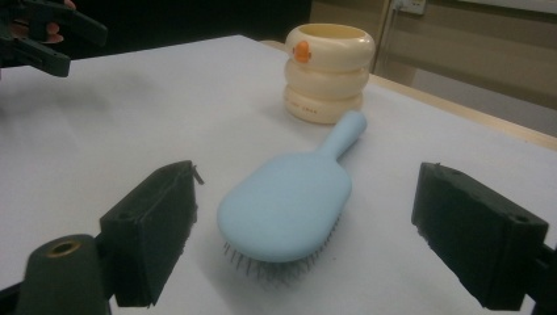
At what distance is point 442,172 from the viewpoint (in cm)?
8.4

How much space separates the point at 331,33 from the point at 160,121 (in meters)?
0.240

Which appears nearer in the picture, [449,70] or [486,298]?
[486,298]

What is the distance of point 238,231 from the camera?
176mm

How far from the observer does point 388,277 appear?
0.617ft

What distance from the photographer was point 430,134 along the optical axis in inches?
13.53

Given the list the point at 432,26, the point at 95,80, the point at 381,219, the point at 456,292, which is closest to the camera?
the point at 456,292

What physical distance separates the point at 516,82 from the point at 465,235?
66.65 inches

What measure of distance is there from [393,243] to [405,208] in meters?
0.043

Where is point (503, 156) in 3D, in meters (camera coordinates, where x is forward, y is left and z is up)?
(0.313, -0.249, 0.001)

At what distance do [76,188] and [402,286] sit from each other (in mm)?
268

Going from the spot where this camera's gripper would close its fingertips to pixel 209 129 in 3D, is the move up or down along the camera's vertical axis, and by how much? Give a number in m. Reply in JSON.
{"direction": "up", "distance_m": 0.039}

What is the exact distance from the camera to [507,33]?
1292 mm

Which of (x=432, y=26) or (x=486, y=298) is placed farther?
(x=432, y=26)

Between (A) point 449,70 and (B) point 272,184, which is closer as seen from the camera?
(B) point 272,184

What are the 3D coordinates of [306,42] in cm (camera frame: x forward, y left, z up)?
(30.1, -3.0, 12.1)

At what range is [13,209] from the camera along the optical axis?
224mm

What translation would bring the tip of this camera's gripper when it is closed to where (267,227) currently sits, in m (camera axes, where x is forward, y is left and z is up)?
(0.062, 0.015, -0.037)

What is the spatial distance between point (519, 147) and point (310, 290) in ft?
1.037

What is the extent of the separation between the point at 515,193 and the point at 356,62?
19.7 centimetres

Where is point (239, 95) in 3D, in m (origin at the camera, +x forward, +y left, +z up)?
(0.414, 0.055, 0.090)

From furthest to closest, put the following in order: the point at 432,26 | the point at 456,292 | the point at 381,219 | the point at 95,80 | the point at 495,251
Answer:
the point at 432,26
the point at 95,80
the point at 381,219
the point at 456,292
the point at 495,251

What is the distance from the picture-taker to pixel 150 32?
73.6cm

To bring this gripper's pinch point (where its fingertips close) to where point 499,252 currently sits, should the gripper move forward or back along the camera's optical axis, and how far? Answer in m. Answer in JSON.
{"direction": "back", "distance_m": 0.048}

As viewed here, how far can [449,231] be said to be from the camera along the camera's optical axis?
7.9 centimetres

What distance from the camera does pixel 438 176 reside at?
8.3cm

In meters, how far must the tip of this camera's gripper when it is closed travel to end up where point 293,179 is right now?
0.100
